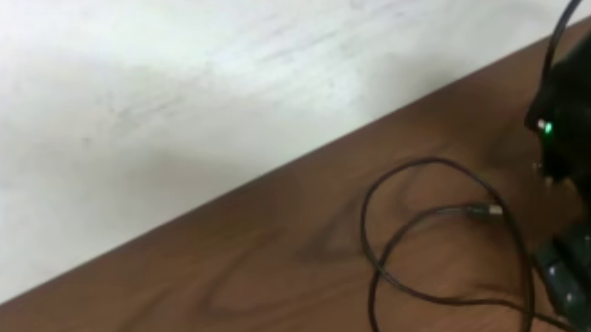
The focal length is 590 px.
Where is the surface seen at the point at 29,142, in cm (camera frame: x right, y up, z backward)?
(-19.2, 1.6, -46.7)

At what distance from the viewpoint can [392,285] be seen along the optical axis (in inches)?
20.78

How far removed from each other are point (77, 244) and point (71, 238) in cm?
1.2

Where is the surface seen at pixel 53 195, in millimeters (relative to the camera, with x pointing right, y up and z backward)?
(-195, -25, -515)

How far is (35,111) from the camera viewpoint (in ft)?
1.475

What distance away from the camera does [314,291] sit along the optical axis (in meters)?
0.538

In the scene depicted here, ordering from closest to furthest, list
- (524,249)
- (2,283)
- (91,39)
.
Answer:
(91,39) < (524,249) < (2,283)

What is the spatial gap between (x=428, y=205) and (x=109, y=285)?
31.2 centimetres

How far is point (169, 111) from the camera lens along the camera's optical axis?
0.505 m

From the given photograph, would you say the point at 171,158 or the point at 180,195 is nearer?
the point at 171,158

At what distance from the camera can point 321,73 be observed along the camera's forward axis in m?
0.549

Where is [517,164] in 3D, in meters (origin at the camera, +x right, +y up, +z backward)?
(0.226, 0.002, -0.576)

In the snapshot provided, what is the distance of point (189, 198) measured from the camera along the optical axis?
594mm

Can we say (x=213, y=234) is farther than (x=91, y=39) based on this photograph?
Yes

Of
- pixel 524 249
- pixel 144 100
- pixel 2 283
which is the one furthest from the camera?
pixel 2 283

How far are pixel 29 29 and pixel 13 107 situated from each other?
0.064 m

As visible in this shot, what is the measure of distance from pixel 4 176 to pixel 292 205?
0.245m

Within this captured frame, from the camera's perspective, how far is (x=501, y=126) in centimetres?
60.5

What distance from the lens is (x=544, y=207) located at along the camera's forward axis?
54.5 cm

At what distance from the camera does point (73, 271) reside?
1.943 feet

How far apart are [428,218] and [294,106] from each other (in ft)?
0.547

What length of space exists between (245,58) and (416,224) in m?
0.219

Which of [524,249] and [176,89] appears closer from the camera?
[176,89]
